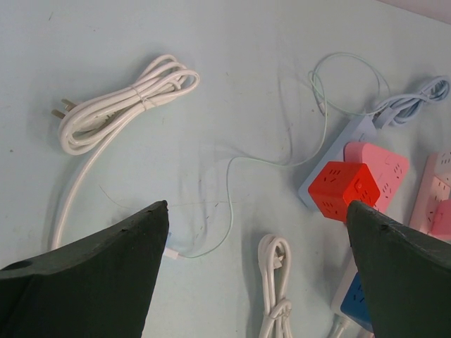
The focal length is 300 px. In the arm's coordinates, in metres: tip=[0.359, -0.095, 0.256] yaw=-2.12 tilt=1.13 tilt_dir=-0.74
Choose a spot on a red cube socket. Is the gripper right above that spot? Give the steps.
Red cube socket: at (344, 184)
Going straight down, the gripper lands at: (183, 226)
Gap right in the picture ~ 0.175 m
Gap up in the picture ~ 0.047 m
Picture right, in the arm's axes = (cos(yaw), sin(yaw)) = (cos(-2.12), sin(-2.12)) = (-0.522, -0.853)
Picture up, in the arm's axes = (-sin(yaw), cos(yaw)) = (0.853, -0.522)
Move = gap right * picture right + gap up * picture up = 0.175 * (-0.522, -0.853) + 0.047 * (0.853, -0.522) = (-0.051, -0.174) m
Target = tip + move = (0.359, -0.095) + (-0.051, -0.174) = (0.308, -0.269) m
Distance to move = sqrt((-0.051)**2 + (-0.174)**2) = 0.181 m
Lined up (within 0.02 m)? 0.181 >= 0.02, so no
